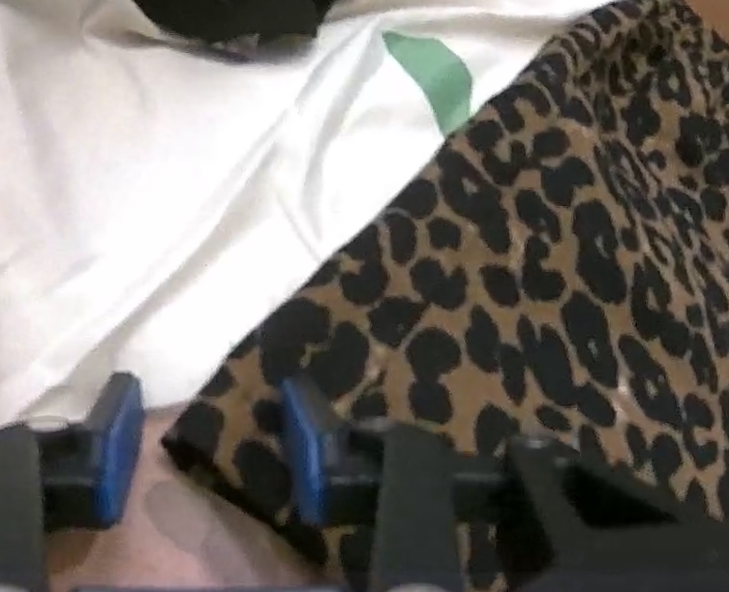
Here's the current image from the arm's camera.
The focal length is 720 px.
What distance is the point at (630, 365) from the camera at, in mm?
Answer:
234 millimetres, roughly.
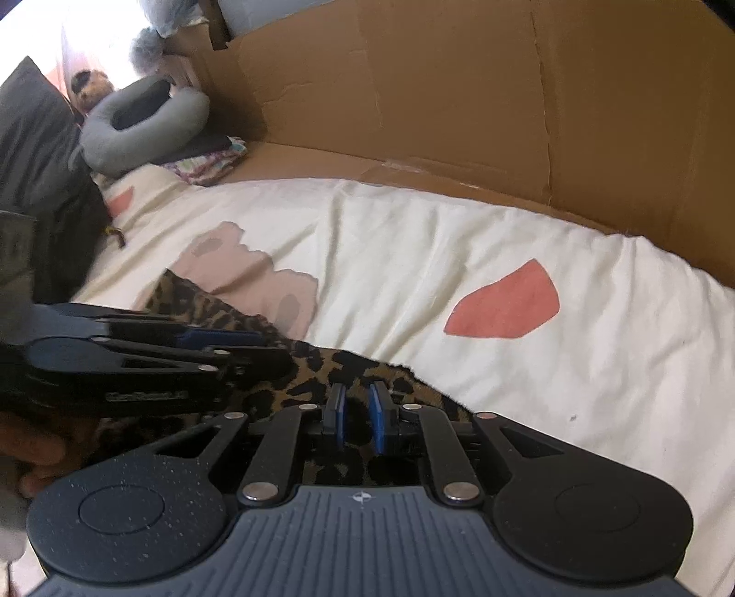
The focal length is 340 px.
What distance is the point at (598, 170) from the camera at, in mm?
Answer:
217 millimetres, roughly.
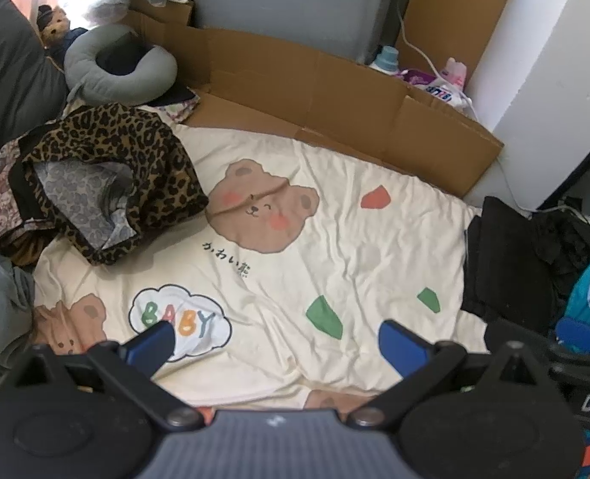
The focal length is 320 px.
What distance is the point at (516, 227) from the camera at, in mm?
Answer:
659 millimetres, roughly.
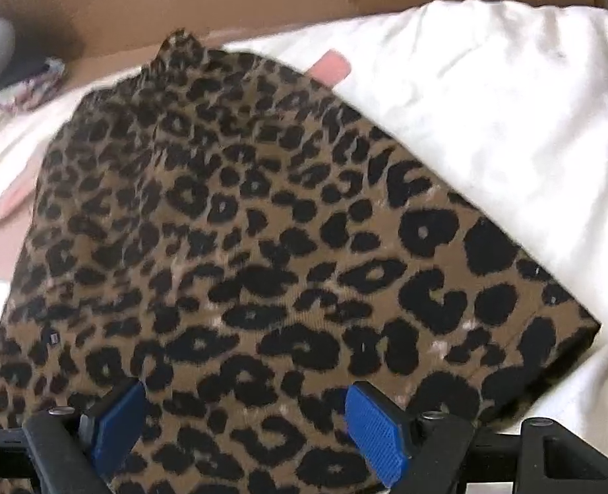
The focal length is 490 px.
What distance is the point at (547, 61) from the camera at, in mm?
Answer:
281 millimetres, roughly.
